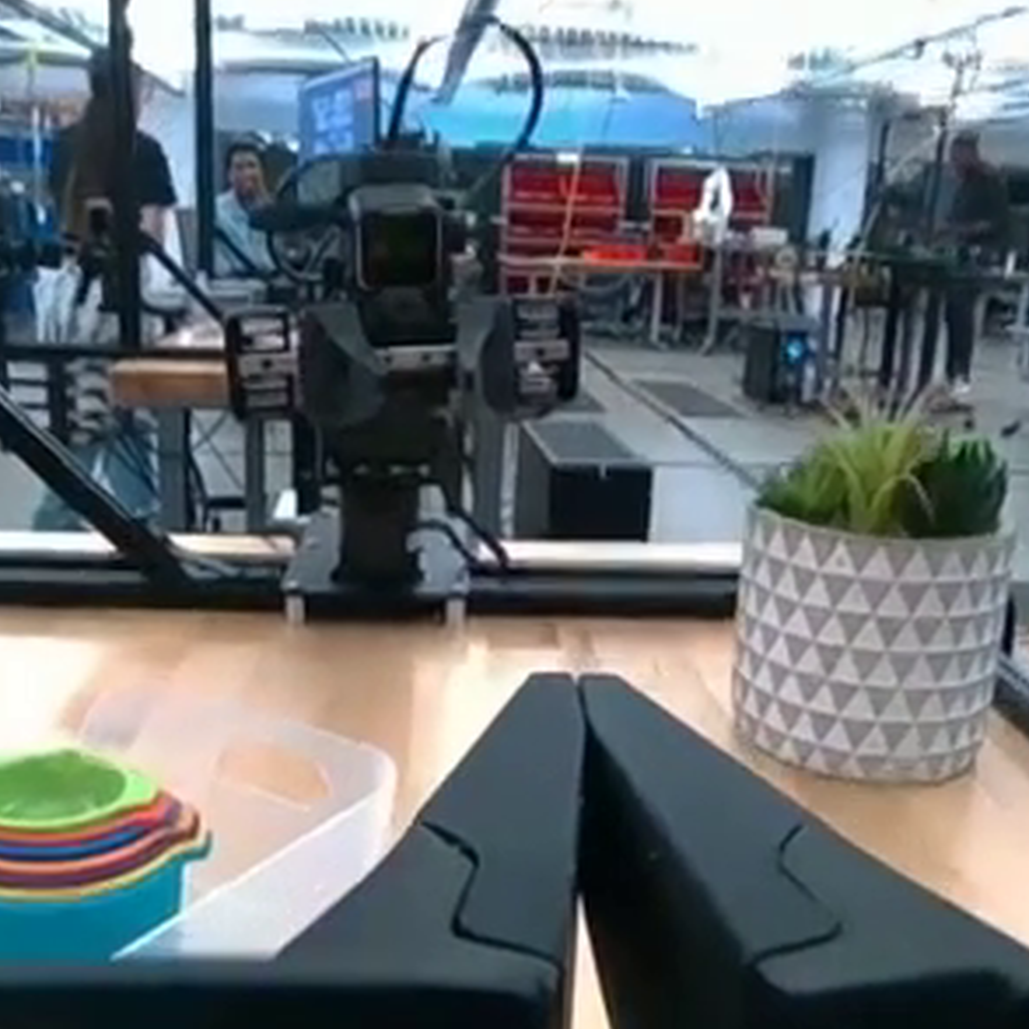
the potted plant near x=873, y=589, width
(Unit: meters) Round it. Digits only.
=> 0.12
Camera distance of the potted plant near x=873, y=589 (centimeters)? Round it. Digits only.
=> 53
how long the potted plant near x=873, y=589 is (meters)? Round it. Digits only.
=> 0.18
